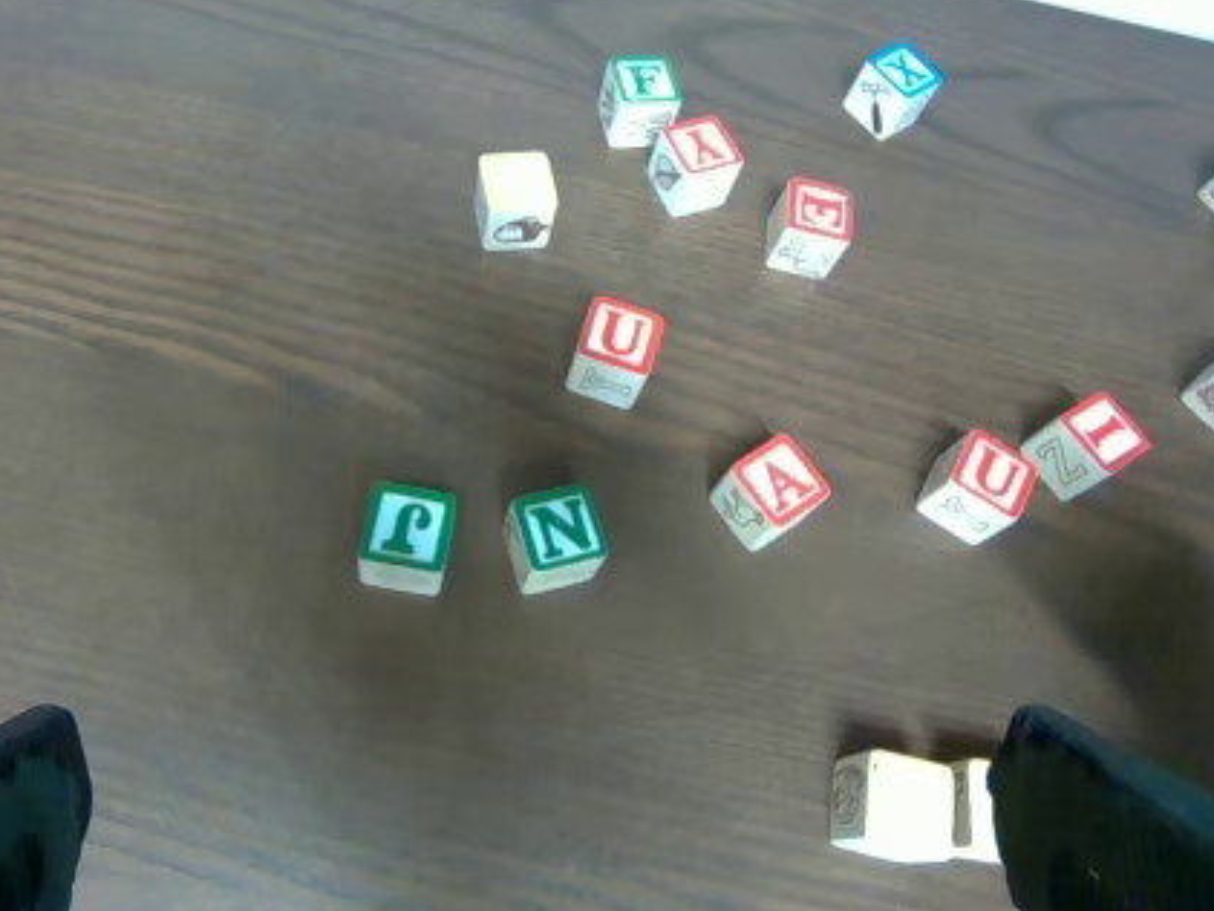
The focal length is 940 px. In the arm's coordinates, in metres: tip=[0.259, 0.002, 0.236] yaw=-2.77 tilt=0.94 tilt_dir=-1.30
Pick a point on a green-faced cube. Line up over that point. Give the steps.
Green-faced cube: pixel (405, 543)
Going straight down, the gripper lands at: (417, 865)
Gap right in the image ~ -0.013 m
Gap up in the image ~ 0.102 m
Image right, in the arm's axes = (cos(yaw), sin(yaw)) = (cos(-2.77), sin(-2.77)) = (-0.932, -0.363)
Image up, in the arm's axes = (-sin(yaw), cos(yaw)) = (0.363, -0.932)
Move = gap right * image right + gap up * image up = -0.013 * (-0.932, -0.363) + 0.102 * (0.363, -0.932) = (0.049, -0.090) m
New position = tip + move = (0.259, 0.002) + (0.049, -0.090) = (0.308, -0.088) m
Length of the move = sqrt(0.049**2 + (-0.090)**2) = 0.102 m
Lined up before the move (within 0.02 m)? 0.102 >= 0.02, so no
